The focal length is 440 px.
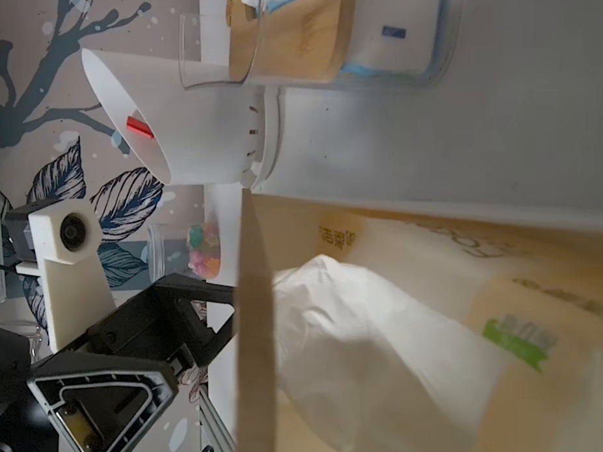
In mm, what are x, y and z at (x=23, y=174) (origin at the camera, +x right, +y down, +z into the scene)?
(-462, -79, 679)

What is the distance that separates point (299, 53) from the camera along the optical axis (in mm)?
245

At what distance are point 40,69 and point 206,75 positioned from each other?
1.439 ft

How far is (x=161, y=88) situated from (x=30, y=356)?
23.6 centimetres

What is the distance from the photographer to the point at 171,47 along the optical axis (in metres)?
0.773

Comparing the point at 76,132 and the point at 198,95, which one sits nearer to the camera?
the point at 198,95

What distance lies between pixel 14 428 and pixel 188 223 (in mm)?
531

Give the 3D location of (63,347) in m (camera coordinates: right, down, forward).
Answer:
(-0.151, 0.071, 0.254)

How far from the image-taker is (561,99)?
0.632ft

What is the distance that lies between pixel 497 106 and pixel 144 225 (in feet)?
2.197

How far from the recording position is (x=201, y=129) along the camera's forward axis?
1.322 ft

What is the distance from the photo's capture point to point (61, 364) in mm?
211

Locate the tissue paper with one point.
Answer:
(363, 365)

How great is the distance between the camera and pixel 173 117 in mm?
390

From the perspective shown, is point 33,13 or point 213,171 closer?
point 213,171

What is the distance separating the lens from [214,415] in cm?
72.3

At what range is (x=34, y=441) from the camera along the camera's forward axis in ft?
0.981

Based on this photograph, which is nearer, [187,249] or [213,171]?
[213,171]
